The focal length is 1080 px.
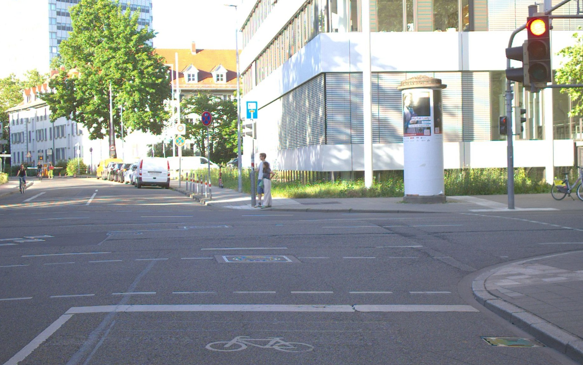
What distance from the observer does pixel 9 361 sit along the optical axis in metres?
8.59

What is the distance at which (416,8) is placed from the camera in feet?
156

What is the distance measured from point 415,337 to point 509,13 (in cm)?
3993

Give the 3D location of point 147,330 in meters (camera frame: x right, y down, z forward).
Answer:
(-1.32, 1.35, 9.97)

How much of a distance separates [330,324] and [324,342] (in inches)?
42.9

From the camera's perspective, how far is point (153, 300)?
12.0 m

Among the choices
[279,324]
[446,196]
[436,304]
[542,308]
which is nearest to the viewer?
[279,324]

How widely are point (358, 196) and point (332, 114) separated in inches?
332

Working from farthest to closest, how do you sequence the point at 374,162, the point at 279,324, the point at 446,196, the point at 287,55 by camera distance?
the point at 287,55, the point at 374,162, the point at 446,196, the point at 279,324

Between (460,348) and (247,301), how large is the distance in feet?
11.1

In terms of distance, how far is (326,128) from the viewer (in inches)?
1954

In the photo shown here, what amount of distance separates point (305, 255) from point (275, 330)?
23.7 ft

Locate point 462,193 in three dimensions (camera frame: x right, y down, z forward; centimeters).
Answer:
(629, 40, 3993)

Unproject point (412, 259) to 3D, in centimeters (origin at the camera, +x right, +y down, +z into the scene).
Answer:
(189, 119, 1685)

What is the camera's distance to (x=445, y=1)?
5293 centimetres

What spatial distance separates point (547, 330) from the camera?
9.86 meters

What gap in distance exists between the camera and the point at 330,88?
4813 centimetres

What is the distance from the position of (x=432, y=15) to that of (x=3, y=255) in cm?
3228

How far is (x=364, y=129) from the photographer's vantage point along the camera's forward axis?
1857 inches

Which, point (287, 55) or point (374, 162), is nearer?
point (374, 162)

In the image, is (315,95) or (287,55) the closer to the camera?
(315,95)

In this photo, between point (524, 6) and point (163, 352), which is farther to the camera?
point (524, 6)

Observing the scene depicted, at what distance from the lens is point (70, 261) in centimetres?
1702
